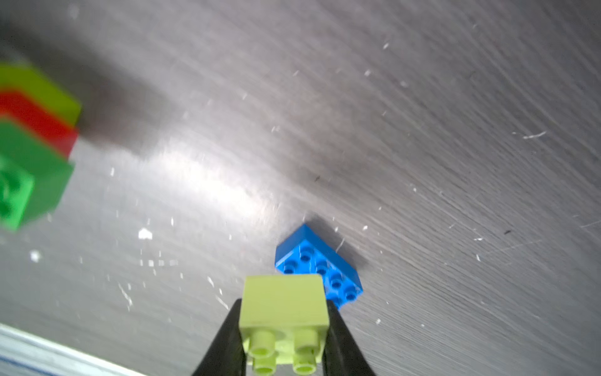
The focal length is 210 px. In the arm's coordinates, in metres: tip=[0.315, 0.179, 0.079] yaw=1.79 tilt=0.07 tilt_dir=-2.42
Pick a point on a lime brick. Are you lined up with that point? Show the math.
Lime brick: pixel (283, 292)
Going straight down, the gripper lands at: (290, 309)
Error right in the image ≈ -0.003 m
Error up in the image ≈ 0.014 m
Image right, in the arm's axes = (cos(yaw), sin(yaw)) = (cos(1.79), sin(1.79)) = (-0.217, 0.976)
Image up, in the arm's axes = (-sin(yaw), cos(yaw)) = (-0.976, -0.217)
Move = error right * image right + error up * image up = -0.003 * (-0.217, 0.976) + 0.014 * (-0.976, -0.217) = (-0.013, -0.006) m
Target = tip + move = (0.315, 0.179) + (-0.013, -0.006) = (0.302, 0.173) m
Distance to move = sqrt((-0.013)^2 + (-0.006)^2) = 0.014 m
Lined up (within 0.02 m)? 0.014 < 0.02, so yes
